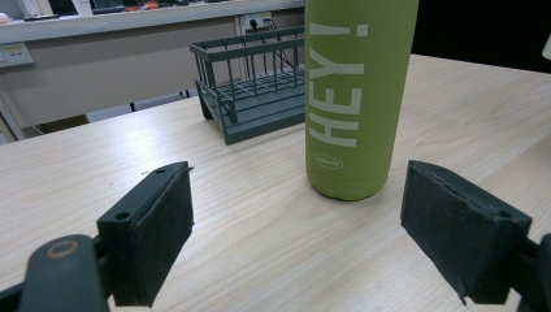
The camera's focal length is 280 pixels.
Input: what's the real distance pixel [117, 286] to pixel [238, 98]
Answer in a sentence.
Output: From pixel [117, 286] to pixel [238, 98] it is 32.9 centimeters.
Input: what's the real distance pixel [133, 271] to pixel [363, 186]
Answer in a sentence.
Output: From pixel [133, 271] to pixel [363, 186] it is 18.5 centimeters.
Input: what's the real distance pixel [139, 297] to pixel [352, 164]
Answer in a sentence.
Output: From pixel [139, 297] to pixel [352, 164] it is 16.9 centimeters.
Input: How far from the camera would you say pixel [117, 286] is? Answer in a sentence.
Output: Pixel [117, 286] is at a depth of 6.8 centimeters.
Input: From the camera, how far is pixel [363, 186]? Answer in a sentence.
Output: From the viewpoint of this photo, pixel [363, 186] is 22.1 centimeters away.
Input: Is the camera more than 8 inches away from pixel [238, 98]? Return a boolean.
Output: true
